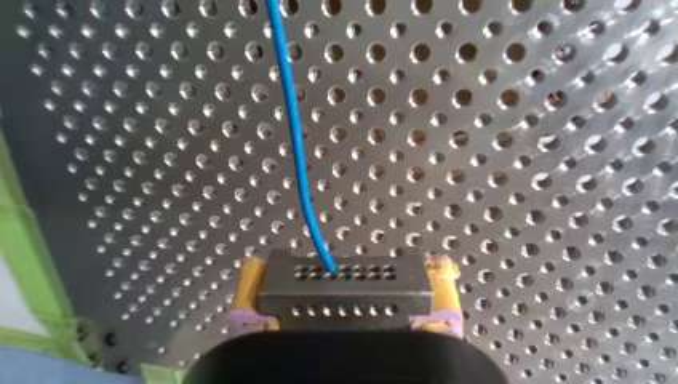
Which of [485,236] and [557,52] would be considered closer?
[557,52]

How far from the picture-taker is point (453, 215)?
258mm

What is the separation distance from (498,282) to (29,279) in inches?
13.31

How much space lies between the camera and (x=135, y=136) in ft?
0.907

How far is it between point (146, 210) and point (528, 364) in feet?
0.832

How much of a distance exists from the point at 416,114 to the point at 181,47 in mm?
124

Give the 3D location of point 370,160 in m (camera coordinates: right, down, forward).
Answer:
(0.015, -0.023, 0.250)

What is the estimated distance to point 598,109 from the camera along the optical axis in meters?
0.213

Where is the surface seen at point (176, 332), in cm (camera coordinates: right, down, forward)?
(-12.1, 9.3, 35.5)

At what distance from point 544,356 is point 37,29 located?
1.107 feet

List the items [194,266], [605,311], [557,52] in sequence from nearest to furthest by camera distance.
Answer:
[557,52]
[605,311]
[194,266]

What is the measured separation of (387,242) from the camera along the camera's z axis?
0.274 metres

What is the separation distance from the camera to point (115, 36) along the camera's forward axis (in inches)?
9.76

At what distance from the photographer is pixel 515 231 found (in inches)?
10.03

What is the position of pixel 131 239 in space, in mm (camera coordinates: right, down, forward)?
(-138, 22, 319)

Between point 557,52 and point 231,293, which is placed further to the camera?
point 231,293

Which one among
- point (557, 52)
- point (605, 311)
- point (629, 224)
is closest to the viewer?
point (557, 52)

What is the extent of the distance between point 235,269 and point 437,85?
173 mm

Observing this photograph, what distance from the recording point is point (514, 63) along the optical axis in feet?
0.694

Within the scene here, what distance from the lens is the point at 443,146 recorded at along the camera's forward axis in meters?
0.237

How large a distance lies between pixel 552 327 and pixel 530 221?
71mm

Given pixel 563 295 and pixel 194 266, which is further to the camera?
pixel 194 266

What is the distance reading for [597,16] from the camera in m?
0.196
